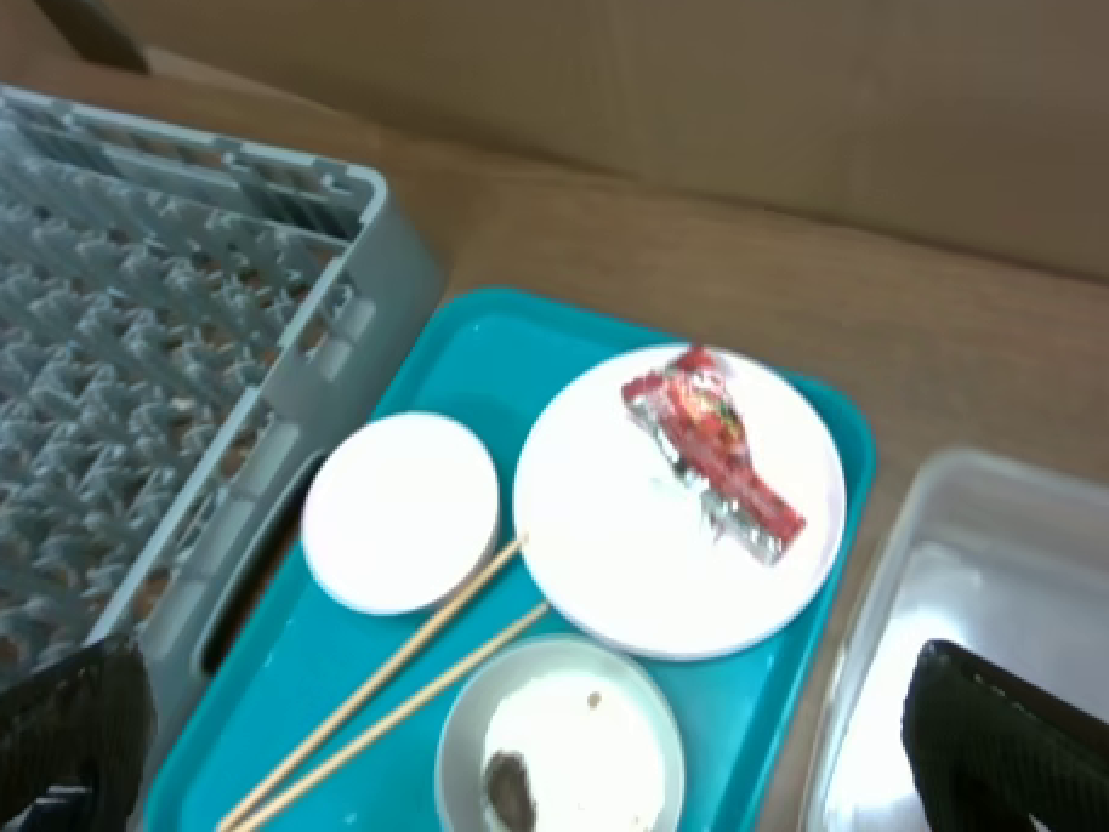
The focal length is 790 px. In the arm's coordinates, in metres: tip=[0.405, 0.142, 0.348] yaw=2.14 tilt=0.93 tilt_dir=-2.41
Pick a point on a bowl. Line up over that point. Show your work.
Bowl: pixel (561, 660)
Going straight down, the gripper lands at: (669, 772)
Error right in the image ≈ -0.051 m
Error up in the image ≈ 0.053 m
Image right, in the arm's axes = (cos(yaw), sin(yaw)) = (cos(2.14), sin(2.14)) = (-0.539, 0.842)
Image up, in the arm's axes = (-sin(yaw), cos(yaw)) = (-0.842, -0.539)
Move = error right · image right + error up · image up = -0.051 · (-0.539, 0.842) + 0.053 · (-0.842, -0.539) = (-0.017, -0.072) m
Goal = tip + move = (0.405, 0.142) + (-0.017, -0.072) = (0.388, 0.070) m
Distance to move = √((-0.017)² + (-0.072)²) = 0.074 m
Lined up before the move (within 0.02 m)? 0.074 ≥ 0.02, so no
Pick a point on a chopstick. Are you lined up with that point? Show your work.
Chopstick: pixel (518, 627)
Going straight down, the gripper lands at: (669, 772)
Error right in the image ≈ -0.079 m
Error up in the image ≈ 0.075 m
Image right, in the arm's axes = (cos(yaw), sin(yaw)) = (cos(2.14), sin(2.14)) = (-0.539, 0.842)
Image up, in the arm's axes = (-sin(yaw), cos(yaw)) = (-0.842, -0.539)
Move = error right · image right + error up · image up = -0.079 · (-0.539, 0.842) + 0.075 · (-0.842, -0.539) = (-0.021, -0.107) m
Goal = tip + move = (0.405, 0.142) + (-0.021, -0.107) = (0.384, 0.035) m
Distance to move = √((-0.021)² + (-0.107)²) = 0.109 m
Lined up (within 0.02 m)? 0.109 ≥ 0.02, so no
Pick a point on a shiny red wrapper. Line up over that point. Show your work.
Shiny red wrapper: pixel (680, 403)
Going straight down, the gripper lands at: (669, 772)
Error right in the image ≈ 0.022 m
Error up in the image ≈ 0.195 m
Image right, in the arm's axes = (cos(yaw), sin(yaw)) = (cos(2.14), sin(2.14)) = (-0.539, 0.842)
Image up, in the arm's axes = (-sin(yaw), cos(yaw)) = (-0.842, -0.539)
Move = error right · image right + error up · image up = 0.022 · (-0.539, 0.842) + 0.195 · (-0.842, -0.539) = (-0.176, -0.087) m
Goal = tip + move = (0.405, 0.142) + (-0.176, -0.087) = (0.229, 0.055) m
Distance to move = √((-0.176)² + (-0.087)²) = 0.196 m
Lined up before the move (within 0.02 m)? 0.196 ≥ 0.02, so no
